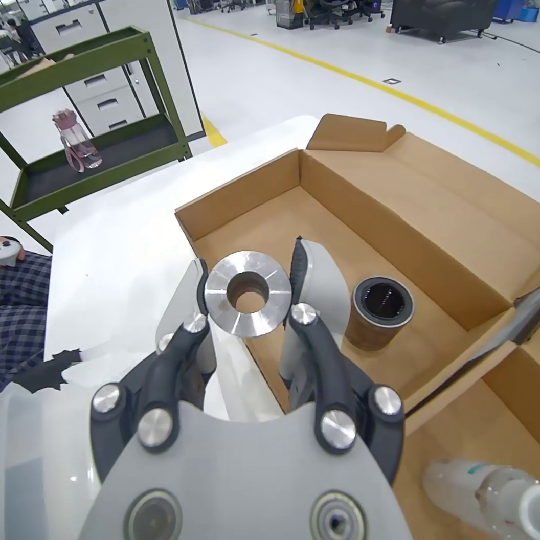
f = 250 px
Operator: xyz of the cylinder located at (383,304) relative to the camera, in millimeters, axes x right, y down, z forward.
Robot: (125, 46, 235)
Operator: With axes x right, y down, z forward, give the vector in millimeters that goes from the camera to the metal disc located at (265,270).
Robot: (4, 6, 109)
